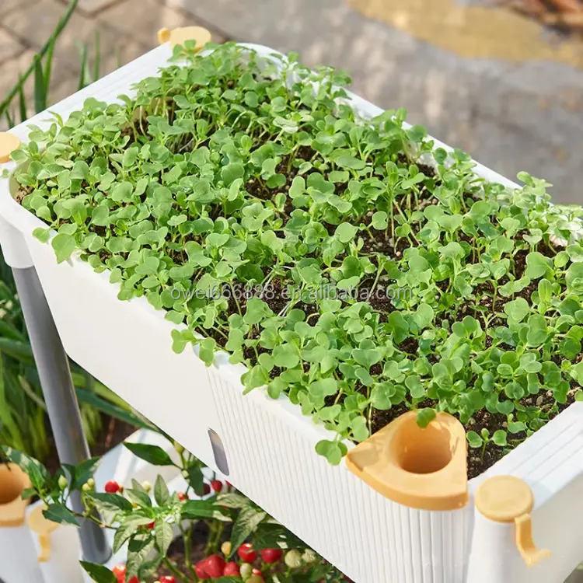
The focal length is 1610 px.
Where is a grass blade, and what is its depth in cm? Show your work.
Pixel: (112, 410)
Opposite edges: (77, 392), (156, 431)
Span in the image = sqrt((156 - 77)**2 + (431 - 392)**2) = 88 px
Actual span ~ 8.3 cm
Depth = focal length * actual span / span in the image = 1610 * 8.3 / 88 = 151.9 cm
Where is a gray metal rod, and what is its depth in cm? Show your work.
Pixel: (59, 398)
Opposite edges: (26, 270), (101, 563)
Span in the image = sqrt((101 - 26)**2 + (563 - 270)**2) = 302 px
Actual span ~ 25.3 cm
Depth = focal length * actual span / span in the image = 1610 * 25.3 / 302 = 134.9 cm
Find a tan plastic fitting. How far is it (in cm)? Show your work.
Pixel: (417, 462)
Opposite edges: (348, 453), (466, 469)
Span in the image = sqrt((466 - 348)**2 + (469 - 453)**2) = 119 px
Actual span ~ 7.5 cm
Depth = focal length * actual span / span in the image = 1610 * 7.5 / 119 = 101.5 cm
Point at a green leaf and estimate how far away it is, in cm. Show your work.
Pixel: (150, 453)
Opposite edges: (123, 443), (173, 462)
Span in the image = sqrt((173 - 123)**2 + (462 - 443)**2) = 53 px
Actual span ~ 4.4 cm
Depth = focal length * actual span / span in the image = 1610 * 4.4 / 53 = 133.7 cm
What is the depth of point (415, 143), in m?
1.23
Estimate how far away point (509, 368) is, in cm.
105.7
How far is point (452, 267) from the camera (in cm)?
112.7
